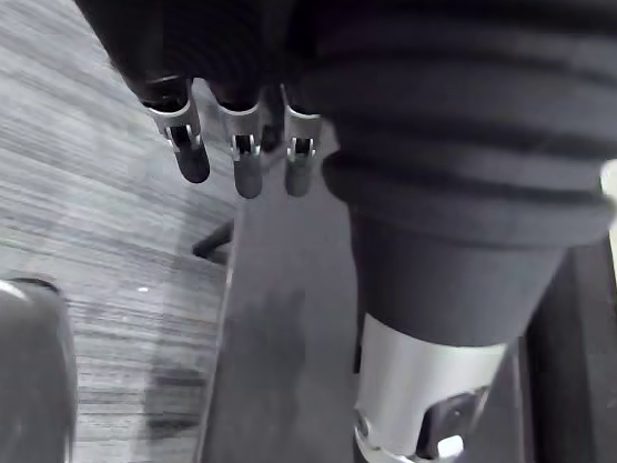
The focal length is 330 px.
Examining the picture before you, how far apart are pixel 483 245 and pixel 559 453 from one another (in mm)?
167

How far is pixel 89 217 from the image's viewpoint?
1.973ft

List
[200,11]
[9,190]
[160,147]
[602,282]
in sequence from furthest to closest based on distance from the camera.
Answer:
1. [160,147]
2. [9,190]
3. [602,282]
4. [200,11]

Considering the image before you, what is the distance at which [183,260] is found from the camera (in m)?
0.69

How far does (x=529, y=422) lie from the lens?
161 mm

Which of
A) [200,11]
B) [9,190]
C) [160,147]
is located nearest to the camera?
[200,11]

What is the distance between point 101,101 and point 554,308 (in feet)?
2.55

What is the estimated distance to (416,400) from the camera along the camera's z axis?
0.07 metres

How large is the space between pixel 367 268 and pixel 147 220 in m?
0.68

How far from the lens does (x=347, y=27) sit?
0.05 m

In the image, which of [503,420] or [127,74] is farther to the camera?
[503,420]

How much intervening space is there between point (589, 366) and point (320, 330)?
0.686 feet

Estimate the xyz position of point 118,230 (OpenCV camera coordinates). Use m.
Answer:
(-0.350, -0.001, 0.624)

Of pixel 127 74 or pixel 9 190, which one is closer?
pixel 127 74

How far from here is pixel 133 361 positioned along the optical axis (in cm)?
59.2

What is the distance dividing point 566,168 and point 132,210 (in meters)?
0.71

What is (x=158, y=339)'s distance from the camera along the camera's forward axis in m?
0.62

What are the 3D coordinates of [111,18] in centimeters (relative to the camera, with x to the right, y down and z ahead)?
(-3.2, -3.5, 5.6)

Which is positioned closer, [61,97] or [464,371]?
[464,371]

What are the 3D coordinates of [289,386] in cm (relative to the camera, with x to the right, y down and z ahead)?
(-2.0, 15.8, 33.7)

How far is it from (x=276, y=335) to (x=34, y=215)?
47.1cm

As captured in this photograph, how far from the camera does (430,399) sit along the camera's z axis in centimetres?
6.6

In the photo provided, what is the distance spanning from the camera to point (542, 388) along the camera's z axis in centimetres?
16.2
